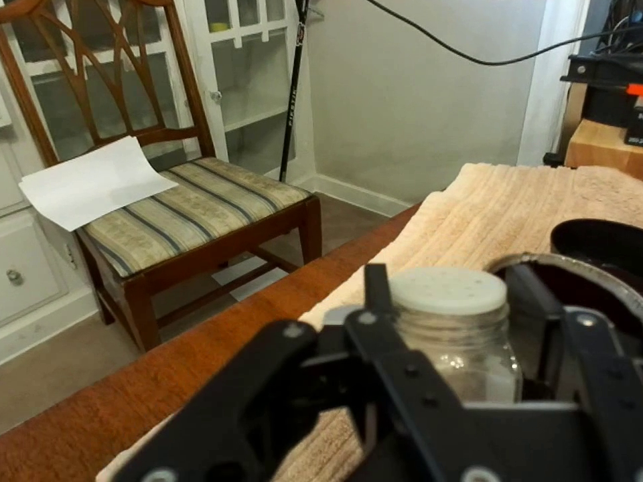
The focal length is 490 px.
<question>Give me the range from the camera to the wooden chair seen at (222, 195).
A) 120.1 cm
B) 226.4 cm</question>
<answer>A</answer>
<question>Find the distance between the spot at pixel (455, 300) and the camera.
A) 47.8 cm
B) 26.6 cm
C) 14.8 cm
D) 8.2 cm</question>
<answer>C</answer>
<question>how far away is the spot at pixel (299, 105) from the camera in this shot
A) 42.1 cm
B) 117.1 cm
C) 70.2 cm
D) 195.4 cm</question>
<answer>D</answer>
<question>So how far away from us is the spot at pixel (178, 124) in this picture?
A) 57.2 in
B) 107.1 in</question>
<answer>A</answer>
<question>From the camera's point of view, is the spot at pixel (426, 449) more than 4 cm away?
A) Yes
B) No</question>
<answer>A</answer>
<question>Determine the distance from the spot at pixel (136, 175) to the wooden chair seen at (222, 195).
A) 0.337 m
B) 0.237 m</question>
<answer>B</answer>
